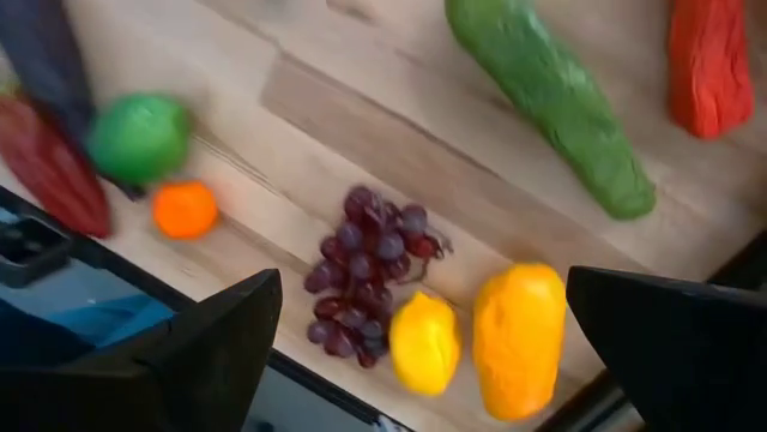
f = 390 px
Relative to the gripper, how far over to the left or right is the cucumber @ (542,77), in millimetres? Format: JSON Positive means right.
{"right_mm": 64}

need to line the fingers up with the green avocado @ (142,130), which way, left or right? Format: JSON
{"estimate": "left"}

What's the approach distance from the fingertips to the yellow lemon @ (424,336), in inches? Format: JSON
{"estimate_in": 4.4}

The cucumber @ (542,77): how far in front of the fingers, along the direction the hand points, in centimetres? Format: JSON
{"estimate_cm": 10.7}

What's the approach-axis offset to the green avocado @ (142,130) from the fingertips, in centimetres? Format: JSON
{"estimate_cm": 14.4}

